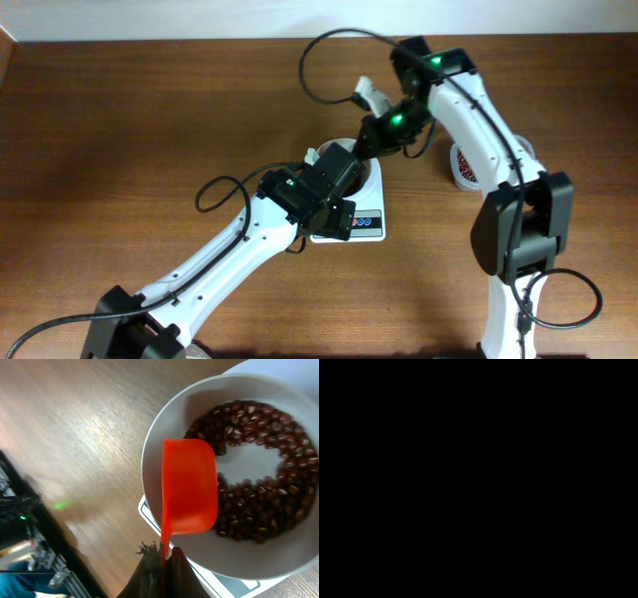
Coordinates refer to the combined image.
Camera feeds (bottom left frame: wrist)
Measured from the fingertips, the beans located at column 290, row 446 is 104 millimeters away.
